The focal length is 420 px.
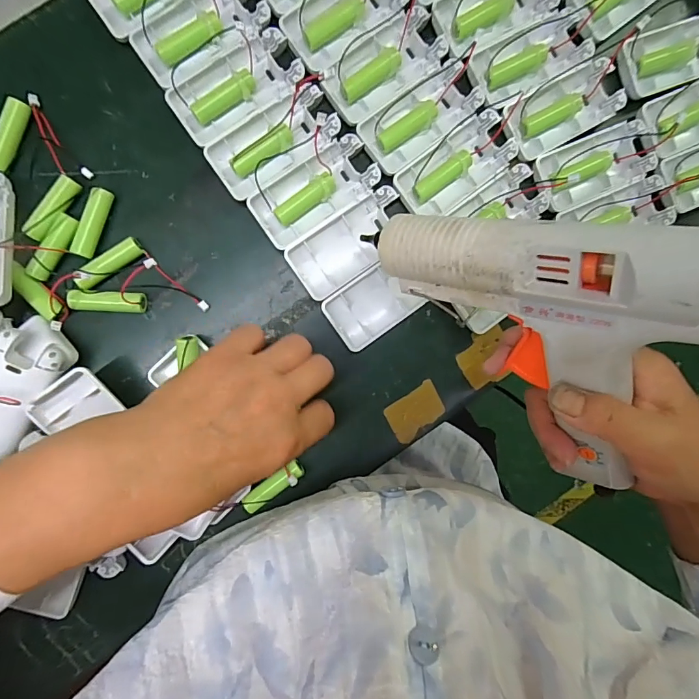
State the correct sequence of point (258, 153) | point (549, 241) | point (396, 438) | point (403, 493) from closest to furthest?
point (549, 241) < point (403, 493) < point (258, 153) < point (396, 438)

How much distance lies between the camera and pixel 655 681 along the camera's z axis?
0.180 m

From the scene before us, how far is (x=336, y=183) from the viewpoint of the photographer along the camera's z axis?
1.047ft

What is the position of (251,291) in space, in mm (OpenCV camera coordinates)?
(-74, -44, 321)

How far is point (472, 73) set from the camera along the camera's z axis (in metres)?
0.315

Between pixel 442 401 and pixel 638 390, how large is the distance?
137 millimetres

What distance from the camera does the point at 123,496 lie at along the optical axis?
19.2 cm

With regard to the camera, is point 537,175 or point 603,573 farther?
point 537,175

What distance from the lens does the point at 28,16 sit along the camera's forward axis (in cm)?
29.7

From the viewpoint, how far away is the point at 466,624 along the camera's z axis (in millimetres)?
177

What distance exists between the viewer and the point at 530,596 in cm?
20.3

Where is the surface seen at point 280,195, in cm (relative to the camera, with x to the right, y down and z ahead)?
(-5.1, -11.4, 31.2)

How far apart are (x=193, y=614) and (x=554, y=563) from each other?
177 mm

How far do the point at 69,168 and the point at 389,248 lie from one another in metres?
0.235

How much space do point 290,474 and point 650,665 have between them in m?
0.222

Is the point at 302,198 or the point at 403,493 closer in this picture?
the point at 403,493

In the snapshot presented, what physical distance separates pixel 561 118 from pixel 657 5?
0.368 feet

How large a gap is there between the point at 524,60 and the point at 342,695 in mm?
398

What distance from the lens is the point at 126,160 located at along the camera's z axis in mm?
309

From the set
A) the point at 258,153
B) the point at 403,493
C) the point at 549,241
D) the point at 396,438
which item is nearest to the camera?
the point at 549,241

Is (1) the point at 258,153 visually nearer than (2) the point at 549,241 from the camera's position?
No

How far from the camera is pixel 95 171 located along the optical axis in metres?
0.305

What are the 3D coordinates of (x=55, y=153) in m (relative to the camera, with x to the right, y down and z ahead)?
(-0.206, -0.138, 0.296)
